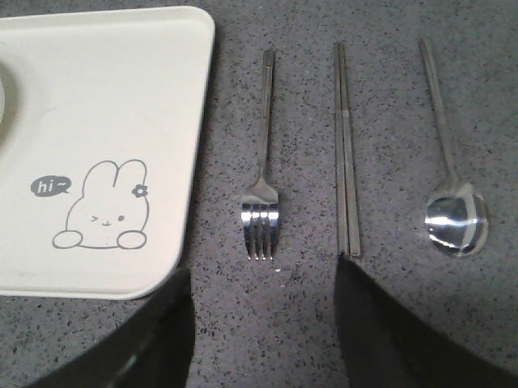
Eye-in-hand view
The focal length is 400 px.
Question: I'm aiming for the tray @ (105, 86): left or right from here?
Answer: left

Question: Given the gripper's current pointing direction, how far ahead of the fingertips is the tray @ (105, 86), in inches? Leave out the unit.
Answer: 10.0

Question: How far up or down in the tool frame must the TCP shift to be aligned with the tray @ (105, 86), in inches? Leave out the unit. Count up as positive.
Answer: 1.1

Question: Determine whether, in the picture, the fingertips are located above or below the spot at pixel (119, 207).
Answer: below

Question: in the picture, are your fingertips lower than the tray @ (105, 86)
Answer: yes

